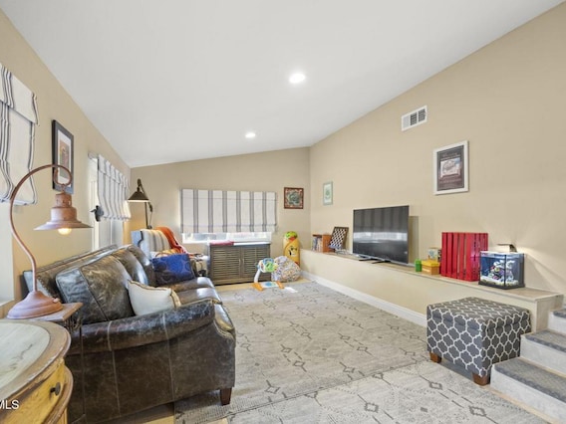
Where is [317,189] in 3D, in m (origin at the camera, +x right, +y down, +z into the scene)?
(0.74, -0.47, 6.08)

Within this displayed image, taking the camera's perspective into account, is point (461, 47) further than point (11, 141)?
Yes

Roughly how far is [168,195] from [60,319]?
4.39 m

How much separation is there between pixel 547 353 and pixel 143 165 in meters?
5.91

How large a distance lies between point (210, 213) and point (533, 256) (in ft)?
15.8

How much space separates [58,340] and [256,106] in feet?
9.57

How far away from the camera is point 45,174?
1965mm

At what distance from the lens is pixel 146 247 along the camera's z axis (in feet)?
13.5

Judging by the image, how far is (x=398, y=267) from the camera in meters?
3.63

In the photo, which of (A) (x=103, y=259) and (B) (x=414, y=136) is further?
(B) (x=414, y=136)

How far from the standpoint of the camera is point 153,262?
11.6 ft

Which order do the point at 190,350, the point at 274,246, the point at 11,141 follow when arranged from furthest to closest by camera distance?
1. the point at 274,246
2. the point at 190,350
3. the point at 11,141

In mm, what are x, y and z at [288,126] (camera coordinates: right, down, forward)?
(95, -1344, 4559)

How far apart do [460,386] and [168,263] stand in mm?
3099

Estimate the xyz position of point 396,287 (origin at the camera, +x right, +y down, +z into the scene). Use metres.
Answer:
(1.38, 0.92, 3.46)

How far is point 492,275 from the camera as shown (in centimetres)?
251

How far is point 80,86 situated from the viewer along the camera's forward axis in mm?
2215

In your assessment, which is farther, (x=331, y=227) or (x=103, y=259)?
(x=331, y=227)

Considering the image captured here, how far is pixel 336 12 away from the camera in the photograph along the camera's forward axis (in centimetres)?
194

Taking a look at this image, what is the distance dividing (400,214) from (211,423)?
2.98 m

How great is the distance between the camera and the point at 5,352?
83 centimetres

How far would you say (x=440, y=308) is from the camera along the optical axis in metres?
2.30

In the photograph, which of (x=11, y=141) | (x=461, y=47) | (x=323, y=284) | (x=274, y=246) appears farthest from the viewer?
(x=274, y=246)
